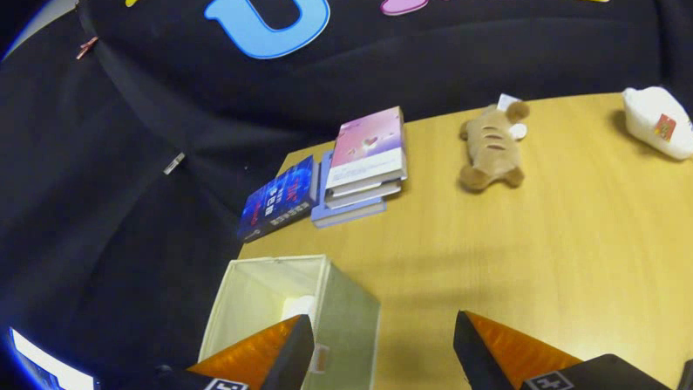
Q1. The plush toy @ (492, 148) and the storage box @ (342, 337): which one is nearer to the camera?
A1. storage box

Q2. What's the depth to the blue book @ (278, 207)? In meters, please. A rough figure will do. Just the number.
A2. 0.69

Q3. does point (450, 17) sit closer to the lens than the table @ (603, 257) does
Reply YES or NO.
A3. NO

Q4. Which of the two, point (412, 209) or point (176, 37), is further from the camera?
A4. point (176, 37)

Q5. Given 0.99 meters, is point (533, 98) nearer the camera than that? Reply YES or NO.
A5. YES

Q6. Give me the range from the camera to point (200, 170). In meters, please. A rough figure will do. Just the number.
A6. 1.11

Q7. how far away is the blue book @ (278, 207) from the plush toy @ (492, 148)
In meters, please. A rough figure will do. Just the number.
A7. 0.50

